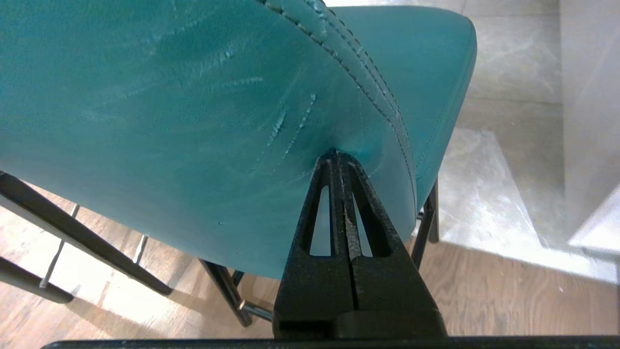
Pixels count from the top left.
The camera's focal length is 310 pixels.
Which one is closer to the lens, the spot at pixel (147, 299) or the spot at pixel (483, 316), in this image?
the spot at pixel (483, 316)
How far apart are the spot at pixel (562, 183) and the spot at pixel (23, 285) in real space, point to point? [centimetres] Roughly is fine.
149 centimetres
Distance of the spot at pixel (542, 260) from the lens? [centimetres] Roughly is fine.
73 centimetres
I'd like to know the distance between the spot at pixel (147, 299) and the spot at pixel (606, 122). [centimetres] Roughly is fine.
117 centimetres
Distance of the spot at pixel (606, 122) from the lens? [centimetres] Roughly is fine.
61 centimetres
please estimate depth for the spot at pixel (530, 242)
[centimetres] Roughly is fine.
77 centimetres
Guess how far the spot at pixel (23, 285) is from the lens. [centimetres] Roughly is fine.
86 centimetres
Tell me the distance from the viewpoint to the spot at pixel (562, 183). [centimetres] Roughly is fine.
84 centimetres
